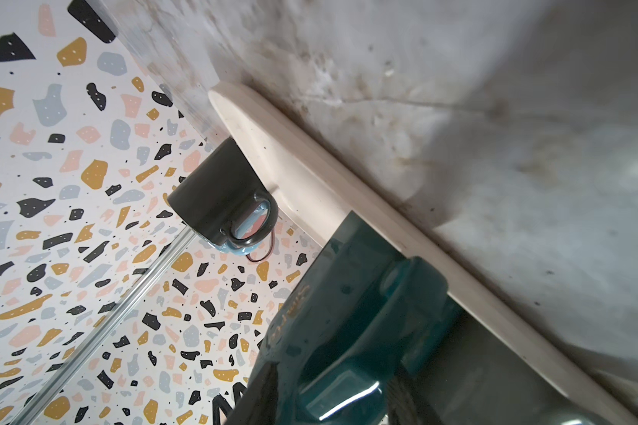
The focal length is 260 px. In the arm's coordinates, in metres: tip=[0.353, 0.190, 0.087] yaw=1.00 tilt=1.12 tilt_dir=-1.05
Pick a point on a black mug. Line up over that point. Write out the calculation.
Black mug: at (218, 196)
Spot straight below the gripper: (351, 345)
Error right in the picture ≈ -0.169 m
Error up in the picture ≈ -0.176 m (measured in the arm's xy plane; from this camera angle, the point appears above the landing spot)
Picture right, in the arm's axes = (cos(yaw), sin(yaw)) = (cos(1.00), sin(1.00)) = (0.540, 0.841)
Picture up, in the arm's axes = (-sin(yaw), cos(yaw)) = (-0.841, 0.540)
Move = error right · picture right + error up · picture up = -0.169 · (0.540, 0.841) + (-0.176) · (-0.841, 0.540) = (0.057, -0.237) m
Goal = tip + move = (0.353, 0.190) + (0.057, -0.237) = (0.410, -0.047) m
Distance to move = √(0.057² + (-0.237)²) = 0.244 m
Already lined up (within 0.02 m)? 0.244 ≥ 0.02, so no
